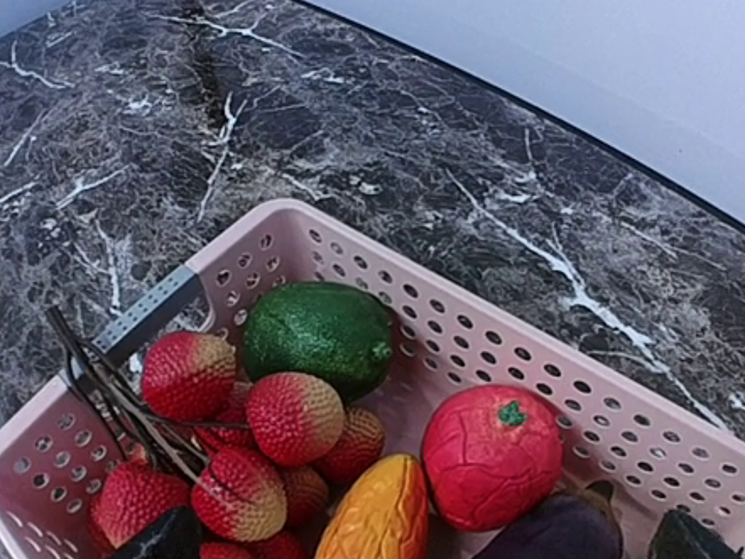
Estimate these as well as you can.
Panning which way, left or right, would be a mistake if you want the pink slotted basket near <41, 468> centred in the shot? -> right
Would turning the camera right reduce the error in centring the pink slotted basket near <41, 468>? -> no
